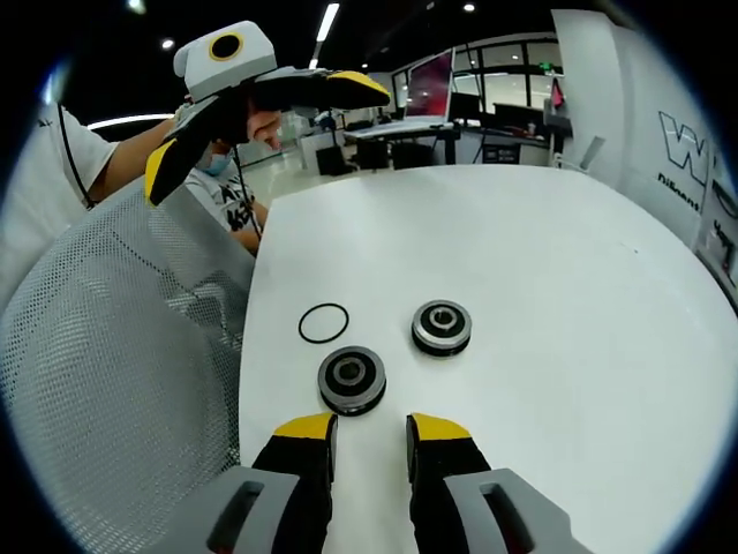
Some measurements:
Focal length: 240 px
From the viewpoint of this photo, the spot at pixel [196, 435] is 121 mm away.
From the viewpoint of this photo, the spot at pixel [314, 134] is 2322 mm away.
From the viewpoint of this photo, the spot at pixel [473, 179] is 424 mm away.
